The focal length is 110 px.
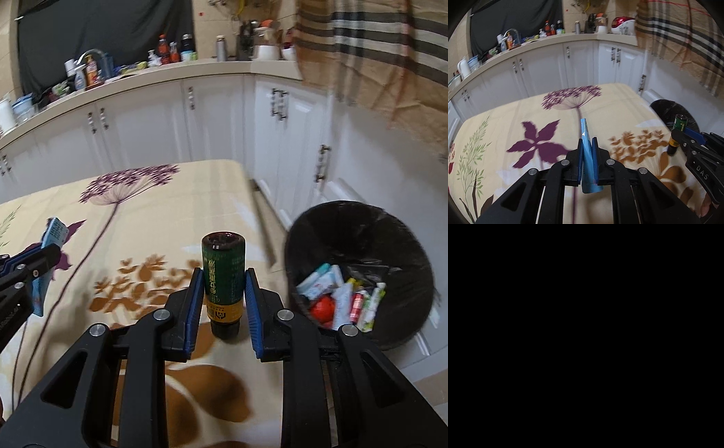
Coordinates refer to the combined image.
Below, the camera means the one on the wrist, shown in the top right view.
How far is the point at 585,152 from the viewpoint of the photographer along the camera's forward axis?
99 millimetres

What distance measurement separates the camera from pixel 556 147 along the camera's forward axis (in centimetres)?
17.6

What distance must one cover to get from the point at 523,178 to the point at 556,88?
109.2cm

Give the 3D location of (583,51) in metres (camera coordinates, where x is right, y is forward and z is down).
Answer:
(-0.038, 0.890, -0.627)

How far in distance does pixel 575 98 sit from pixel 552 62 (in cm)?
78.7

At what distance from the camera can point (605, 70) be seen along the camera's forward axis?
0.958m

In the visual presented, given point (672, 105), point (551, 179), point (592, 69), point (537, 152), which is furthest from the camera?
point (592, 69)

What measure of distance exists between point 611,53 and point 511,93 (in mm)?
1011

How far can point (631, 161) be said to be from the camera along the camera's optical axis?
14.8 cm

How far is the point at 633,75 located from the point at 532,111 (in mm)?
660

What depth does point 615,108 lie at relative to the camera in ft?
0.790

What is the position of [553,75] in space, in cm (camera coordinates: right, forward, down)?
(-33.2, 94.8, -39.3)

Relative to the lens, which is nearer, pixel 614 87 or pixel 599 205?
pixel 599 205

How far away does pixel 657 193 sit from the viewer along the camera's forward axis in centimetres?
4.1

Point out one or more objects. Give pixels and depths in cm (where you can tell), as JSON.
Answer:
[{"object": "flat light-blue packet", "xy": [586, 138], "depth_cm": 11.2}, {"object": "bin", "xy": [665, 107], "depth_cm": 39.5}, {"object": "floral tablecloth", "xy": [517, 124], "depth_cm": 21.8}, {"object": "bottle", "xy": [680, 123]}]

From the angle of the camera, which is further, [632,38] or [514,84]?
[514,84]

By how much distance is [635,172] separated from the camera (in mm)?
66

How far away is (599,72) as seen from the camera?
109.1 cm
